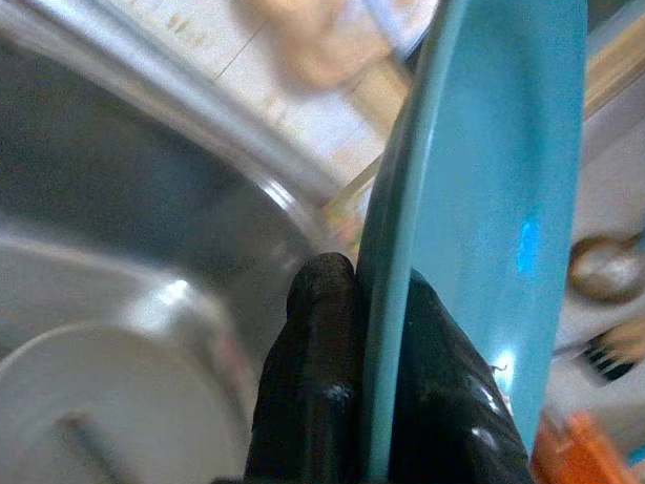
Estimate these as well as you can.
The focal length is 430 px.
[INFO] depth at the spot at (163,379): 34.1 centimetres.
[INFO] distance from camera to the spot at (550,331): 21.1 centimetres.
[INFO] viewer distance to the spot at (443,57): 6.4 centimetres.
